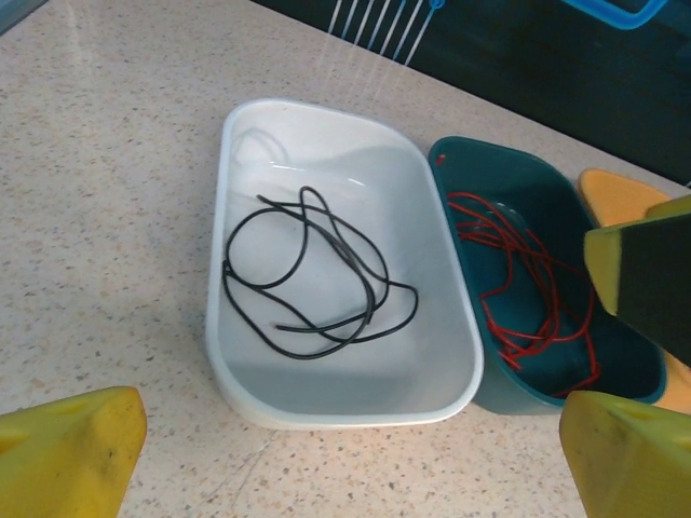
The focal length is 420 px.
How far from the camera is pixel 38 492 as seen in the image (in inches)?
2.54

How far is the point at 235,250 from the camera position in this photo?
1.014 feet

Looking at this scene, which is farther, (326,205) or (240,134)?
(326,205)

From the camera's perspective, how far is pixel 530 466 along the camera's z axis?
29.6 centimetres

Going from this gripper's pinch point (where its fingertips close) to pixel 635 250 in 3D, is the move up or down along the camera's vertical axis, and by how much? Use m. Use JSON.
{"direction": "up", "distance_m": 0.037}

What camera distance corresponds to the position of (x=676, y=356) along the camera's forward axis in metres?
0.15

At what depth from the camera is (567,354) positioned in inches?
14.20

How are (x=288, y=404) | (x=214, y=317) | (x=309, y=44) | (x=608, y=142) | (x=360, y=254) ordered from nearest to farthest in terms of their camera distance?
(x=214, y=317)
(x=288, y=404)
(x=360, y=254)
(x=309, y=44)
(x=608, y=142)

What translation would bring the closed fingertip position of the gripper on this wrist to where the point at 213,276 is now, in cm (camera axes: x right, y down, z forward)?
(-7.1, -2.5, 12.8)

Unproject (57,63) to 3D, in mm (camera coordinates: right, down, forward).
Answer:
(-246, -167, 356)

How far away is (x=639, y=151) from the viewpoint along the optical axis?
63.1cm

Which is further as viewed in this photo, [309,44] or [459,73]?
[459,73]

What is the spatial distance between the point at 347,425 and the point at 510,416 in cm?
17.1

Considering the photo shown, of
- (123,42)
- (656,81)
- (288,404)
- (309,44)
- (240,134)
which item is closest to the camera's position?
(288,404)

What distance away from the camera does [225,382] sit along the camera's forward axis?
0.19 meters

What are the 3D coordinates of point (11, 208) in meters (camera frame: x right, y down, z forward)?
(-0.219, -0.032, 0.272)

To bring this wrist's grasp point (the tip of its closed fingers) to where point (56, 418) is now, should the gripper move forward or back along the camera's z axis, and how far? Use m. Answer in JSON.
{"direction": "back", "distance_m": 0.018}

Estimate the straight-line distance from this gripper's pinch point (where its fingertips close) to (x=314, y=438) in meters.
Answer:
0.18

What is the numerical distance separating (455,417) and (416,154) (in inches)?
8.09

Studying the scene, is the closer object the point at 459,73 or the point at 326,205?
the point at 326,205

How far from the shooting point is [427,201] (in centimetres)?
32.8

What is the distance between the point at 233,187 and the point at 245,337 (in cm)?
12.5

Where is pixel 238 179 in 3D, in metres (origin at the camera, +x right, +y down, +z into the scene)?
(-0.086, -0.063, 0.339)

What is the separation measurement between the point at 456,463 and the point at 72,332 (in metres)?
0.25

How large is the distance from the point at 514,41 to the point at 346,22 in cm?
21.6

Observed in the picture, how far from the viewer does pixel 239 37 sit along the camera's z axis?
1.540ft

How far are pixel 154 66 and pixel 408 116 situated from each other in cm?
27.5
